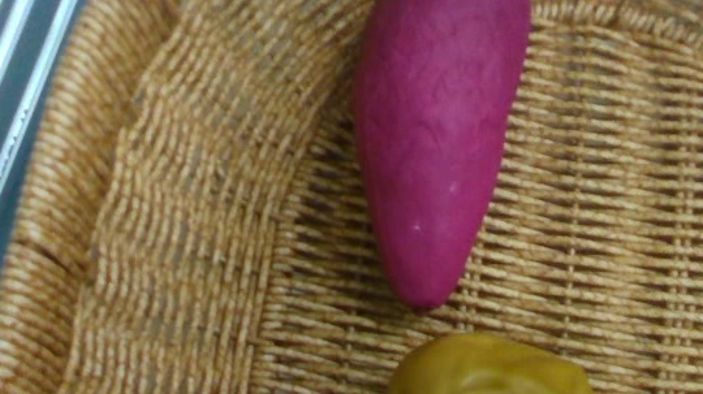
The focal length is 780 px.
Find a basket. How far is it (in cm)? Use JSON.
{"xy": [134, 319], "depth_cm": 21.1}
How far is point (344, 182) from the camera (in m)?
0.249
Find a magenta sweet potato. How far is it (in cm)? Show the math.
Location: (440, 138)
Opposite edges: (355, 125), (500, 157)
Size in pixels = sqrt((500 - 355)^2 + (157 - 125)^2) = 148 px
Actual size: about 4.1 cm
Distance = focal length * actual size / size in pixels = 780 * 4.1 / 148 = 21.6 cm
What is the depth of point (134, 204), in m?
0.210
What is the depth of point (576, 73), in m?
0.252
